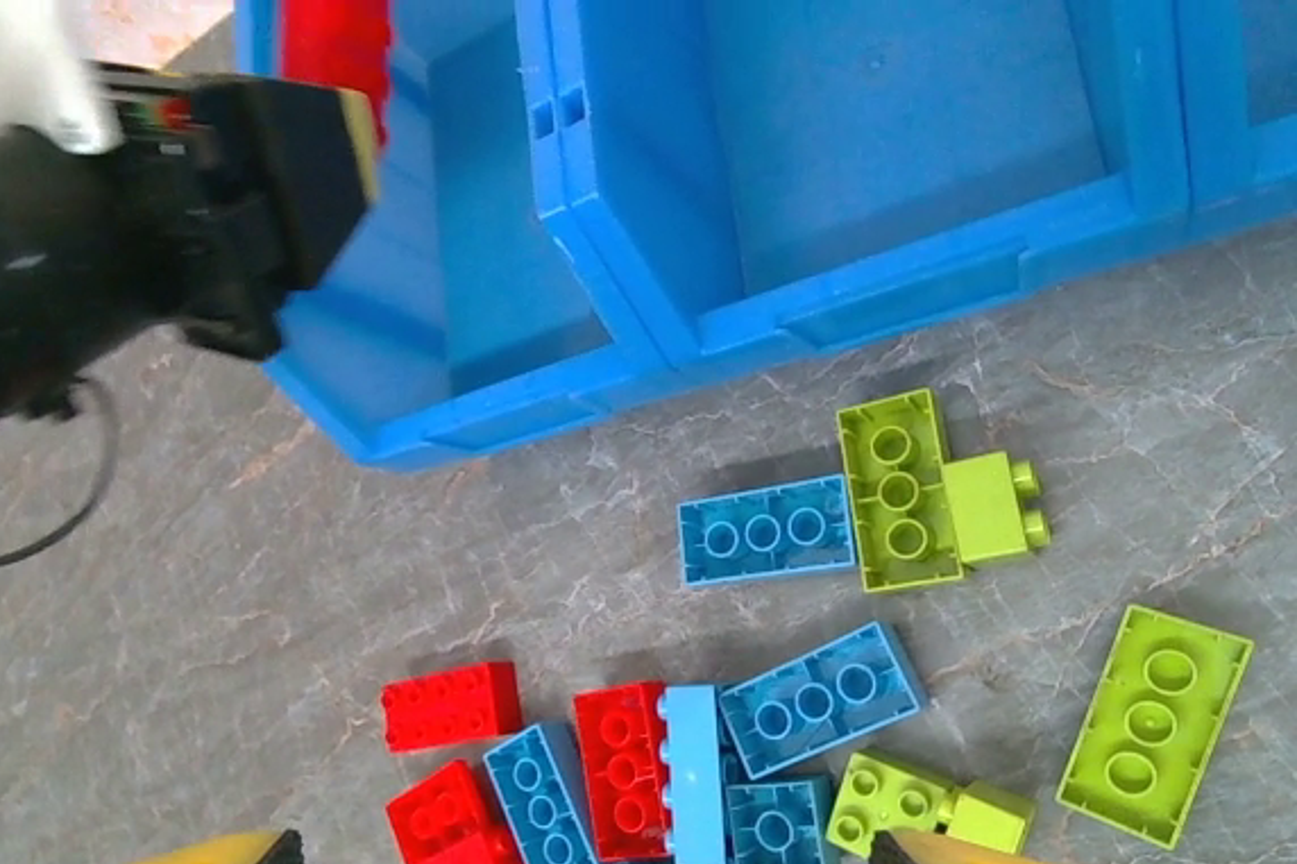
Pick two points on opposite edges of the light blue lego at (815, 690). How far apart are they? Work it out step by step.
Physical size ~ 3.0 cm
Opposite edges: (802, 659), (839, 742)
Size in pixels = sqrt((839 - 802)**2 + (742 - 659)**2) = 91 px
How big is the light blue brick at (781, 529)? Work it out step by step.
Physical size ~ 6.1 cm
Opposite edges: (681, 542), (848, 521)
Size in pixels = sqrt((848 - 681)**2 + (542 - 521)**2) = 168 px
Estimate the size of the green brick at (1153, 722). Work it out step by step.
Physical size ~ 6.4 cm
Opposite edges: (1113, 825), (1192, 624)
Size in pixels = sqrt((1192 - 1113)**2 + (825 - 624)**2) = 216 px
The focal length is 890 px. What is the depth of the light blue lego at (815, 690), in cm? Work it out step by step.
Distance from the camera = focal length * physical size / size in pixels = 890 * 3.0 / 91 = 29.3 cm
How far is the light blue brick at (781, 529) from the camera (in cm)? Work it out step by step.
Distance from the camera = focal length * physical size / size in pixels = 890 * 6.1 / 168 = 32.3 cm
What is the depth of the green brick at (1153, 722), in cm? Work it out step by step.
Distance from the camera = focal length * physical size / size in pixels = 890 * 6.4 / 216 = 26.4 cm
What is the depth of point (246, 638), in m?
0.496
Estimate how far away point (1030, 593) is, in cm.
28.8
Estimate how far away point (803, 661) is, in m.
0.302
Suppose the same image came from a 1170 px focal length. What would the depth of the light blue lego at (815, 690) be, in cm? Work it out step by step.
Distance from the camera = focal length * physical size / size in pixels = 1170 * 3.0 / 91 = 38.6 cm
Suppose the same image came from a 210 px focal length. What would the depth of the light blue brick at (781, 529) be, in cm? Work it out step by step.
Distance from the camera = focal length * physical size / size in pixels = 210 * 6.1 / 168 = 7.6 cm
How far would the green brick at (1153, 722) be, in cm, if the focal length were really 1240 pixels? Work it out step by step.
Distance from the camera = focal length * physical size / size in pixels = 1240 * 6.4 / 216 = 36.7 cm
